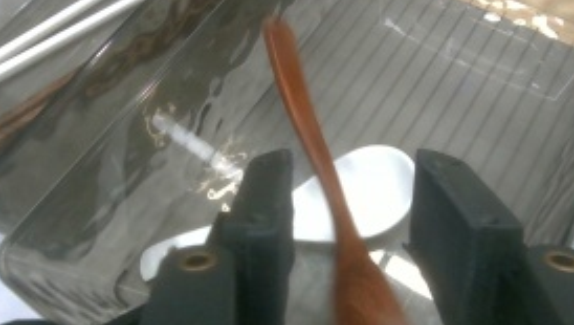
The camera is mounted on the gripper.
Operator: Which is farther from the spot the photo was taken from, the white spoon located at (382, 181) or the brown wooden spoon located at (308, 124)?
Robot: brown wooden spoon
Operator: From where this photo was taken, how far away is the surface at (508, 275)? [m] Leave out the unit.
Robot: 0.069
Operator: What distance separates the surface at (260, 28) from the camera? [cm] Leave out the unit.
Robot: 25.6
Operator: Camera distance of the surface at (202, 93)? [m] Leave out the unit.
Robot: 0.243
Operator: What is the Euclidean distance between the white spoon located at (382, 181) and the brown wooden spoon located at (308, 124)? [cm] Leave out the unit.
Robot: 5.2
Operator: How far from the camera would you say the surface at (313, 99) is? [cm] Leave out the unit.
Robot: 24.8
